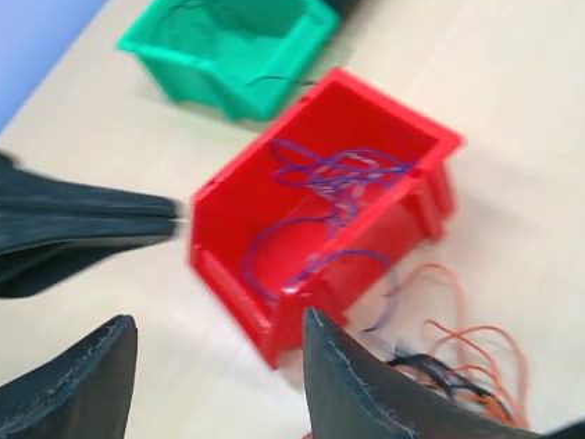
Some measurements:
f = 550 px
* **the red bin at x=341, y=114 camera depth:** 39.7 cm.
* **the red bin left/right of gripper:** Right.
